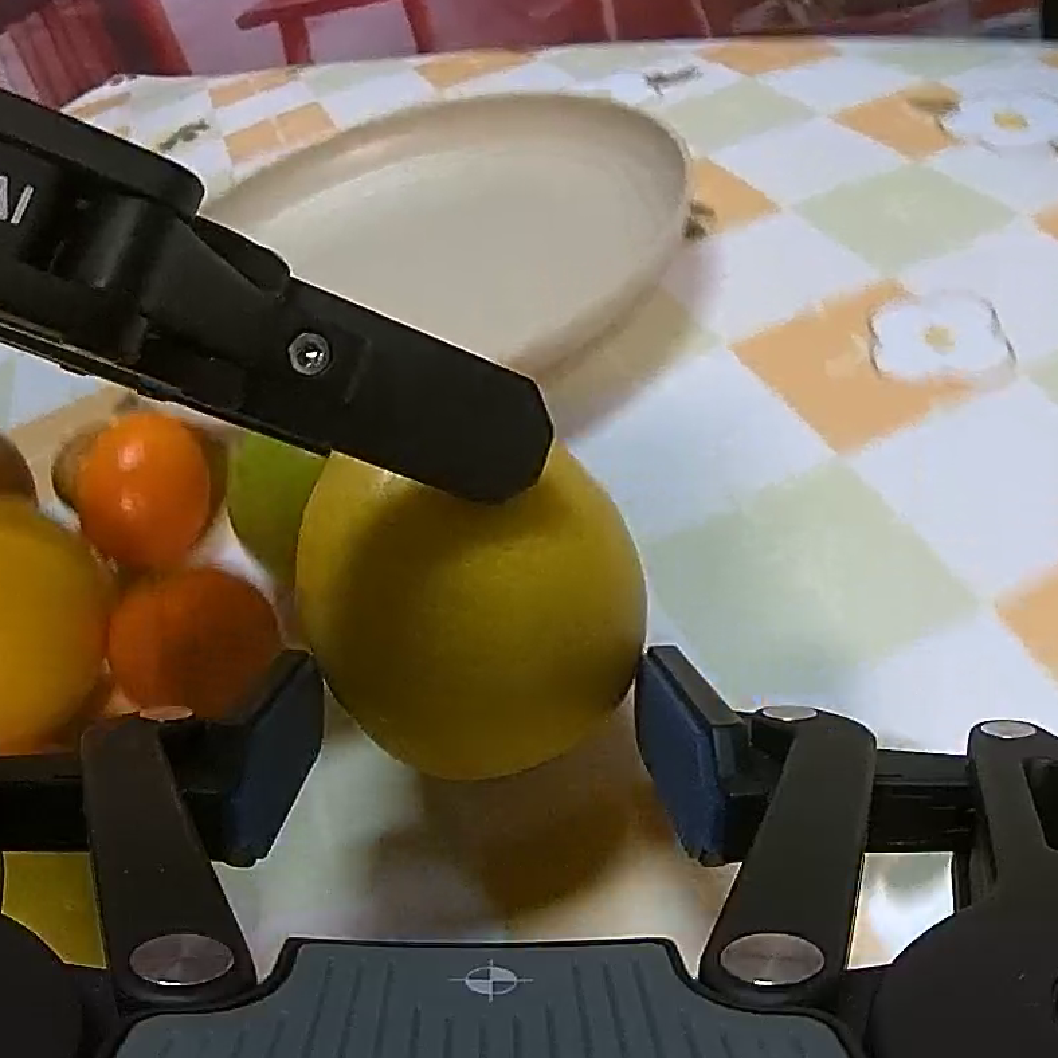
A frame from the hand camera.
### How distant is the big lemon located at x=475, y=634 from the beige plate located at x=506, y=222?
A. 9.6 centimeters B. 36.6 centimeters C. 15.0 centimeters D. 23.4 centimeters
D

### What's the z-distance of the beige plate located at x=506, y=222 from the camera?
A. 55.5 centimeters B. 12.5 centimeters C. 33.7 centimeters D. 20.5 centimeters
C

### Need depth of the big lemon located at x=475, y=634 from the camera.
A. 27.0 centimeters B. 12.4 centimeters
B

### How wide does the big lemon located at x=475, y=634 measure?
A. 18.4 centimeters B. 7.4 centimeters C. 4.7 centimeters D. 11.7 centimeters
C

